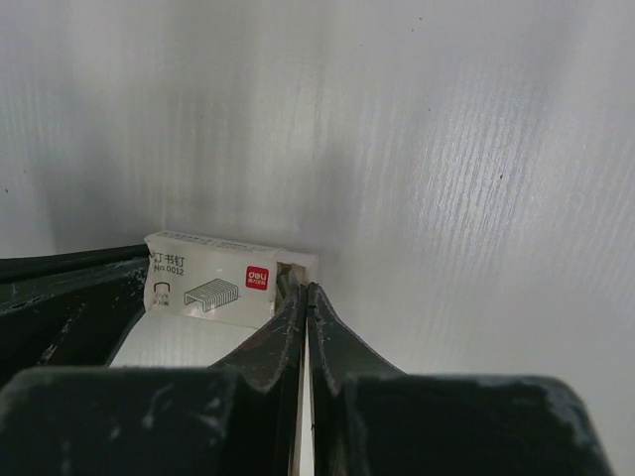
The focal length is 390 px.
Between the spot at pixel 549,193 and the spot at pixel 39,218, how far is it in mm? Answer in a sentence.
I'd say 208 mm.
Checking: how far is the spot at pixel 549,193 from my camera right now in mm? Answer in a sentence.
The camera is 139 mm from the spot at pixel 549,193.
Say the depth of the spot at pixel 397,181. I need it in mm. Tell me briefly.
Close to 144 mm.
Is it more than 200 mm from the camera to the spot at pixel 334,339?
No
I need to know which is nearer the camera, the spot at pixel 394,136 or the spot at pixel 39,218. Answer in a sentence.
The nearer one is the spot at pixel 394,136.
